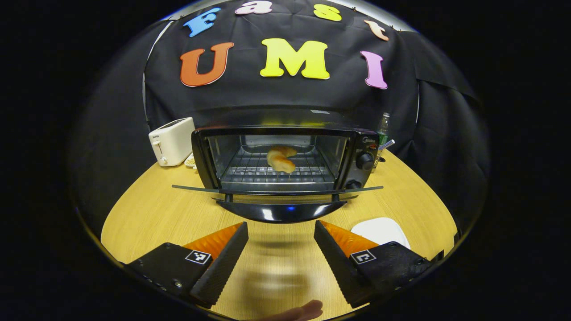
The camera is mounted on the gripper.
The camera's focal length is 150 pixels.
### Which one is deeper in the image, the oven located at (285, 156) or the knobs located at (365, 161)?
The oven

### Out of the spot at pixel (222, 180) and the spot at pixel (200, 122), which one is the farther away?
The spot at pixel (200, 122)

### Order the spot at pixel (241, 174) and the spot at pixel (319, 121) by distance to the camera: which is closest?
The spot at pixel (319, 121)

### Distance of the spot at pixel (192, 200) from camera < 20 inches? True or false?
True

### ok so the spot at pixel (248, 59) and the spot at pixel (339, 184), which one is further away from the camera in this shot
The spot at pixel (248, 59)

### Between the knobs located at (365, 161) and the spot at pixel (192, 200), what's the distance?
16.1 inches

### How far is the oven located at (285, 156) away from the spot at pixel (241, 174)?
4.8 inches

